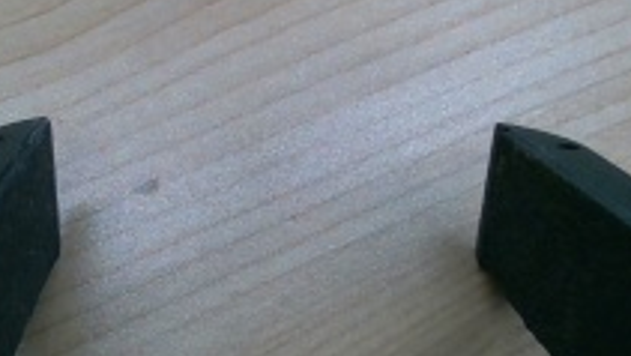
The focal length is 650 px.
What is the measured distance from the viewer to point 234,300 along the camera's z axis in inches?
3.81

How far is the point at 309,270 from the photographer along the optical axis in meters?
0.102

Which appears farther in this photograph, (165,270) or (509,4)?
(509,4)

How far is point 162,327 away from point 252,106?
4.2 cm

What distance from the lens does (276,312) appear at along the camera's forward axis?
0.318 ft

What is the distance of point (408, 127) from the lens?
0.389ft

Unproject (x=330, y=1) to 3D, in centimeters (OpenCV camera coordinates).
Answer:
(0.3, -3.5, 13.0)

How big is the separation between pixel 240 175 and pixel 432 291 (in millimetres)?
34

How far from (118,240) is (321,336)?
34mm

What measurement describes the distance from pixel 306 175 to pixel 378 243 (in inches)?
0.63

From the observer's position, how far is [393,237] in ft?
0.350

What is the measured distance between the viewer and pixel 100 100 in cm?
11.1

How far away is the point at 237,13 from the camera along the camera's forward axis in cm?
12.5

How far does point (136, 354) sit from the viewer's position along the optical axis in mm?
91

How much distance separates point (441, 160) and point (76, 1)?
7.5 cm

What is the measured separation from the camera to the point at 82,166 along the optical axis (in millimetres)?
105

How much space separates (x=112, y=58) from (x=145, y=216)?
0.034 meters

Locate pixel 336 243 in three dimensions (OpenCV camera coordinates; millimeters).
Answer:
(3, 10, 104)

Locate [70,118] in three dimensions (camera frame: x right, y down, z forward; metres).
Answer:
(-0.043, -0.010, 0.109)
